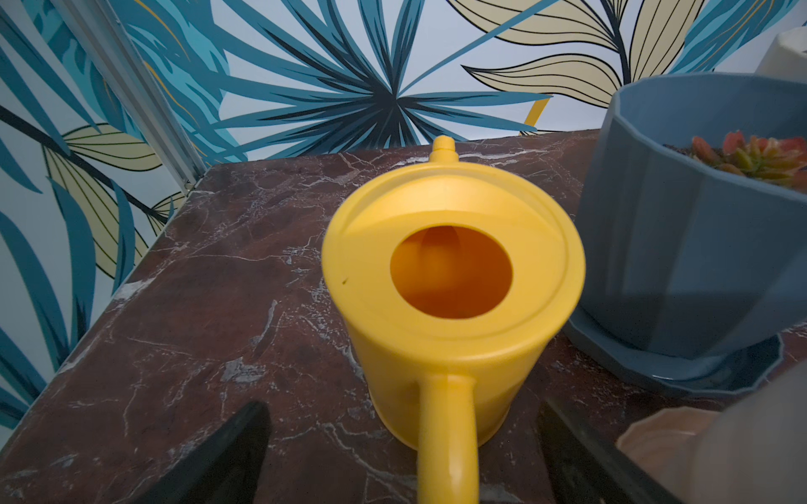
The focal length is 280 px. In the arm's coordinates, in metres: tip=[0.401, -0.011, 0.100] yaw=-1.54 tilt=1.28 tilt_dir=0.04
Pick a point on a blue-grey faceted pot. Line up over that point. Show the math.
Blue-grey faceted pot: pixel (699, 244)
Where the gripper would land: (409, 471)
Gap right in the picture ≈ 0.126 m
Gap up in the picture ≈ 0.054 m
Picture right, in the arm's axes = (cos(yaw), sin(yaw)) = (cos(-1.54), sin(-1.54)) = (0.031, -1.000)
Picture up, in the arm's axes = (-sin(yaw), cos(yaw)) = (1.000, 0.031)
Move = gap right × picture right + gap up × picture up = 0.126 × (0.031, -1.000) + 0.054 × (1.000, 0.031) = (0.058, -0.124) m
New position = tip + move = (0.401, -0.011) + (0.058, -0.124) = (0.459, -0.135) m
Length of the move = √(0.058² + (-0.124)²) = 0.137 m
Lined up before moving (within 0.02 m)? 0.137 ≥ 0.02, so no
